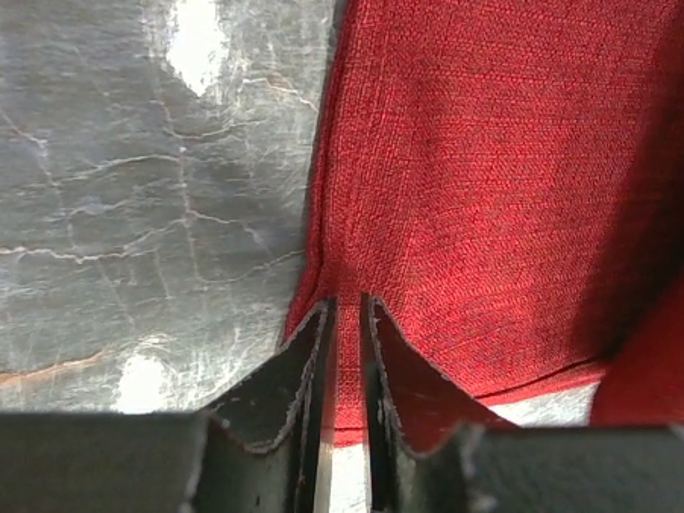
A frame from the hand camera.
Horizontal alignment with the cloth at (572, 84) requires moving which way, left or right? right
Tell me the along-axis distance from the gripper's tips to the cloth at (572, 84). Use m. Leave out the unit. 0.050
